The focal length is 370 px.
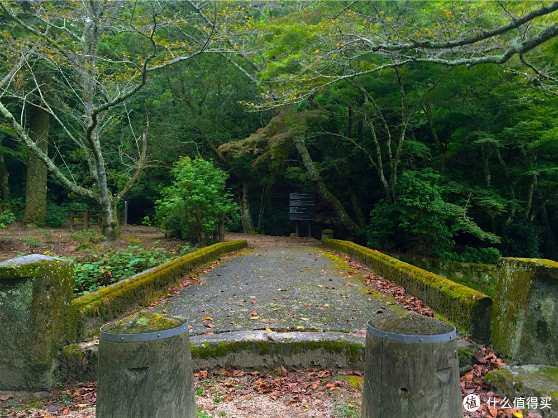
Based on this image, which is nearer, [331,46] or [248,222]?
[331,46]

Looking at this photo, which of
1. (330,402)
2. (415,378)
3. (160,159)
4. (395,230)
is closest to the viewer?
(415,378)

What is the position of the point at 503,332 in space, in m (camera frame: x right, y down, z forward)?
(2.15, 1.19, 3.58)

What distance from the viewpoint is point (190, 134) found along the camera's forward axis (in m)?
19.6

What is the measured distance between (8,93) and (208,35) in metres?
7.86

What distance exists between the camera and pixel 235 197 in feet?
74.9

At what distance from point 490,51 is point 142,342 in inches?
452

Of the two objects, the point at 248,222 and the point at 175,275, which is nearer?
the point at 175,275

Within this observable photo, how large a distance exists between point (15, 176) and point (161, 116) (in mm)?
10132

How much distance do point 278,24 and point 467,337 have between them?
13085mm

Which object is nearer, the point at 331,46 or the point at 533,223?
the point at 331,46

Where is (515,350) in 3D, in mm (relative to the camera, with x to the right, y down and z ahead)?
(2134, 1274, 3359)

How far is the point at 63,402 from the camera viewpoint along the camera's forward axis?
3.46 m

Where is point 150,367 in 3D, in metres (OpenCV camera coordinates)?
(-0.75, 0.92, 2.17)

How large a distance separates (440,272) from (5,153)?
22.9 m

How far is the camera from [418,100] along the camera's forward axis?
520 inches

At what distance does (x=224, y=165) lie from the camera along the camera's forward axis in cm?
2122

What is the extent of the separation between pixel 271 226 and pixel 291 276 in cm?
1437

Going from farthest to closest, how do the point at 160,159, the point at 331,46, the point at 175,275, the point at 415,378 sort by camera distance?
the point at 160,159
the point at 331,46
the point at 175,275
the point at 415,378

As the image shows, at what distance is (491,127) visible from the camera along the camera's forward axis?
14.2 meters

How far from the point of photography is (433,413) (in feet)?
6.70

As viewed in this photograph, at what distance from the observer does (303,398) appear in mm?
3379

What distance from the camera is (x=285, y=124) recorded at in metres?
15.1
